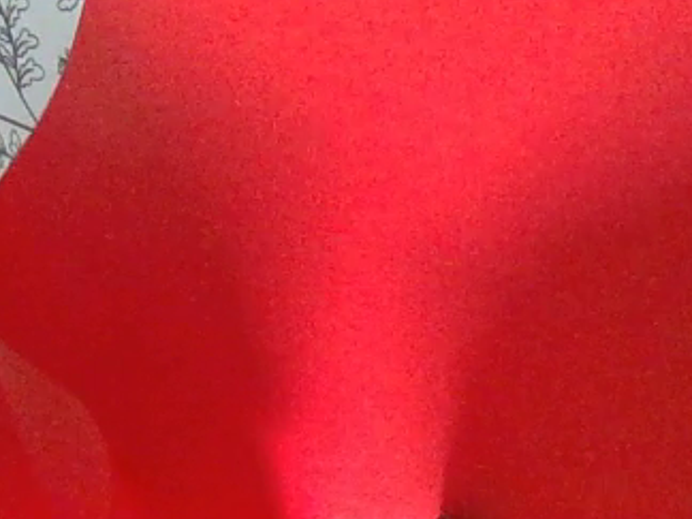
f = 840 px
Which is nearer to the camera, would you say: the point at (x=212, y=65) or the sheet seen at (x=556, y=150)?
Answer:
The sheet seen at (x=556, y=150)
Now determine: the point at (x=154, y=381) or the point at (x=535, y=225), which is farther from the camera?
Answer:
The point at (x=154, y=381)
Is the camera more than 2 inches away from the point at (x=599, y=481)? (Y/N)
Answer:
Y
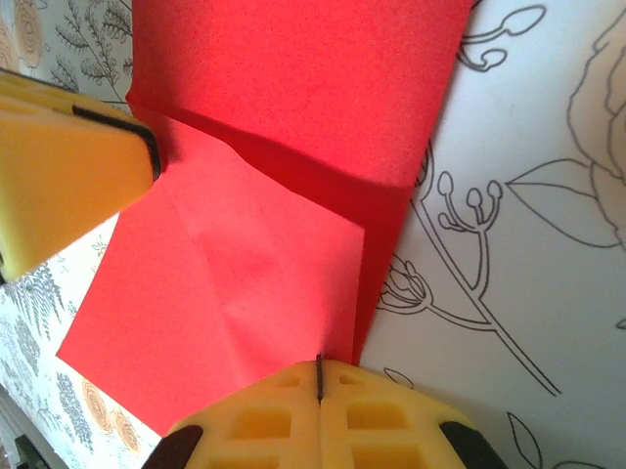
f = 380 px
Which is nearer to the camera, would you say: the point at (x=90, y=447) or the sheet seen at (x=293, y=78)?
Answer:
The sheet seen at (x=293, y=78)
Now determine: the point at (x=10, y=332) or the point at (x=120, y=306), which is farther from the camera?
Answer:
The point at (x=10, y=332)
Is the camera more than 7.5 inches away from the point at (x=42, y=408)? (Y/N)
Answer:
Y
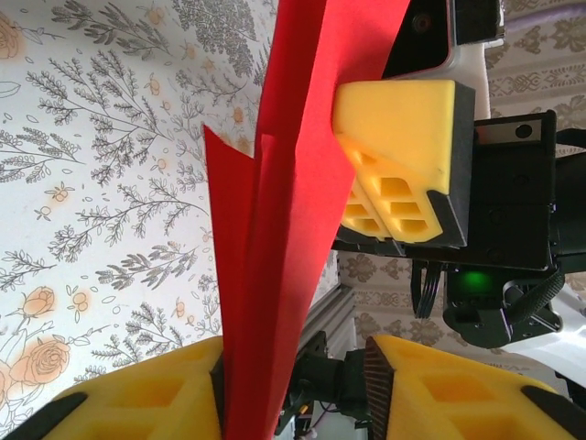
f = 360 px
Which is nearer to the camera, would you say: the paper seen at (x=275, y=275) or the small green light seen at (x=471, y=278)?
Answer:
The paper
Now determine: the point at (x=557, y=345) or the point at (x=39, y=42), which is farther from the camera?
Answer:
The point at (x=557, y=345)
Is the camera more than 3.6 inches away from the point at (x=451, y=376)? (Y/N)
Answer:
N
